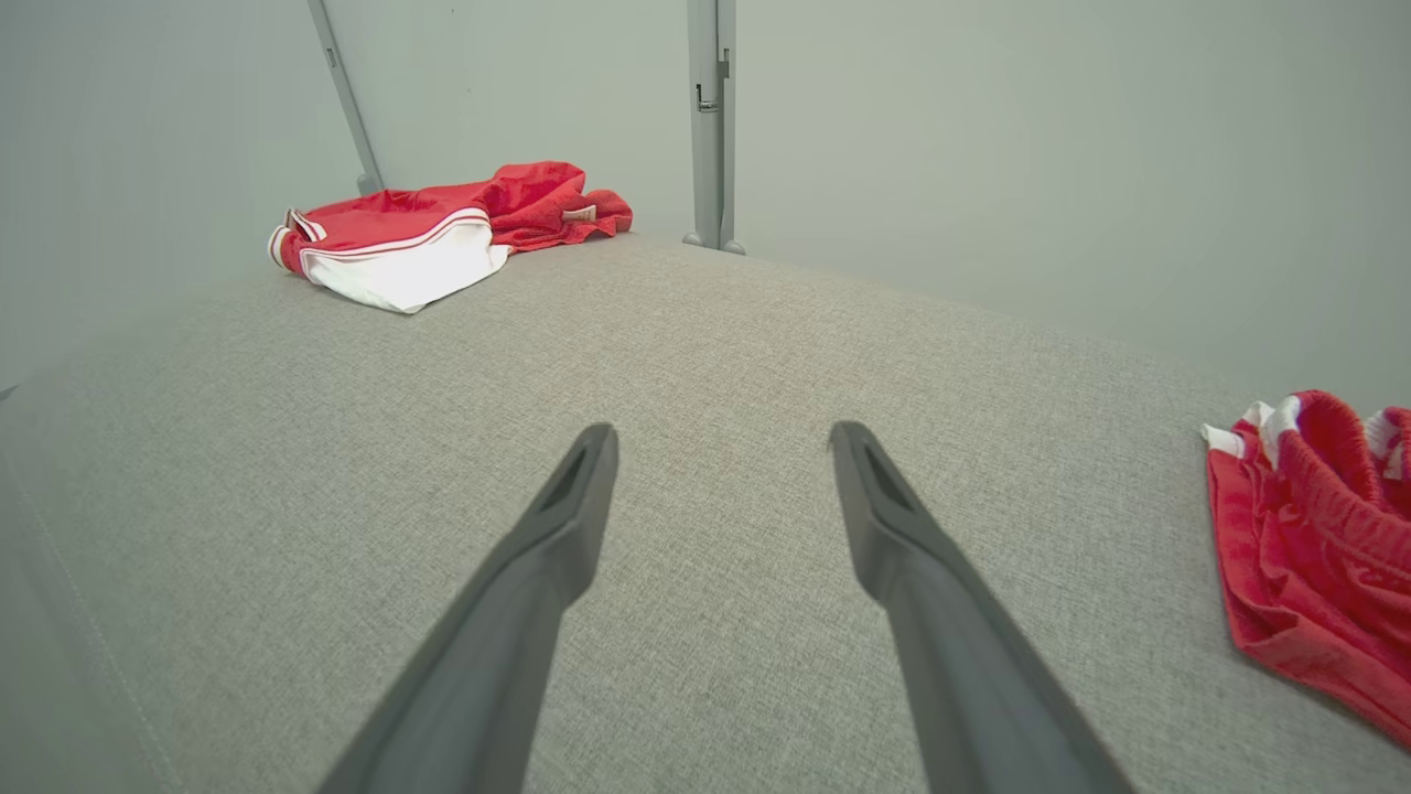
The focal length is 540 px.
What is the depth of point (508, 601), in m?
0.069
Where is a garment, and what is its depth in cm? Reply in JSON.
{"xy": [394, 246], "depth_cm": 44.3}
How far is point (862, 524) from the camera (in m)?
0.084
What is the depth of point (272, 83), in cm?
107.0
